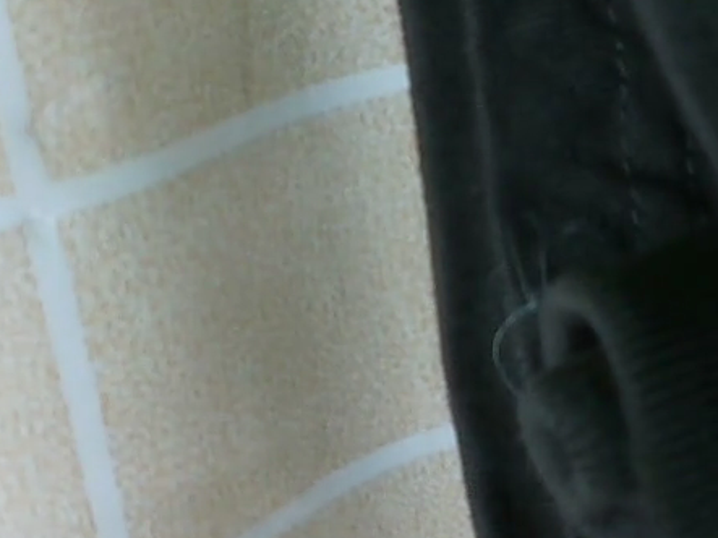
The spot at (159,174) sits 13.9 cm from the camera.
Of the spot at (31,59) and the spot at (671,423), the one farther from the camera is the spot at (31,59).
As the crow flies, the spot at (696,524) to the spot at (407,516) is 6.0 cm.
